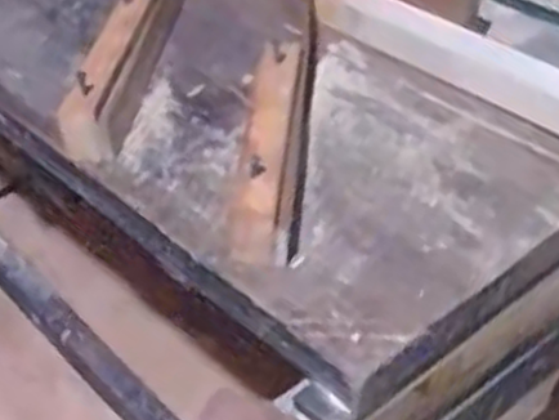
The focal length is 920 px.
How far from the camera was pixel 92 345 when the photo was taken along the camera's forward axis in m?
0.931

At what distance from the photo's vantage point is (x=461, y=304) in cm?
71.5

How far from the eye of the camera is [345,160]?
84.4 cm

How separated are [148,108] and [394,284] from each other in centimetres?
33.1

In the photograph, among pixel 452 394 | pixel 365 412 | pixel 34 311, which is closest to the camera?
pixel 365 412

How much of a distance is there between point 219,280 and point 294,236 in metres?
0.071

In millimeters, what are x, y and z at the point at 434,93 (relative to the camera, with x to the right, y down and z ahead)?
(149, -110, 916)

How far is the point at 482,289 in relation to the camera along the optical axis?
727 mm

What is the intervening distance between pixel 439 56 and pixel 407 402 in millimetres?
359

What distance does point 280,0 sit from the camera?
1.039 meters

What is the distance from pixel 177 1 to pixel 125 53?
0.190 meters

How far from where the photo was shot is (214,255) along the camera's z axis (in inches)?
29.91

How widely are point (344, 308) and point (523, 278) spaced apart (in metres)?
0.162

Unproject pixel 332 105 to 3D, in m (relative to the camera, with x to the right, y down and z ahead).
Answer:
(0.051, -0.099, 0.907)

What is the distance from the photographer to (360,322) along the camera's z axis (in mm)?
694

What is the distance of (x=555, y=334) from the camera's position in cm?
92.1

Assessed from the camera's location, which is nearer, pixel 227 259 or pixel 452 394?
pixel 227 259

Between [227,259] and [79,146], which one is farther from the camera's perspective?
[79,146]

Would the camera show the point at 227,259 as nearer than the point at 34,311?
Yes

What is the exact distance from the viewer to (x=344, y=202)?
799 mm

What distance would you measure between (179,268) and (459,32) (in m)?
0.369

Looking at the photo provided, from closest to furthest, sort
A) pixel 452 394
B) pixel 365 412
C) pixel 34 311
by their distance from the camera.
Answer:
pixel 365 412 → pixel 452 394 → pixel 34 311

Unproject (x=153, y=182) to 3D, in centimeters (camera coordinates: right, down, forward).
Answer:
(-11.3, -2.4, 83.3)
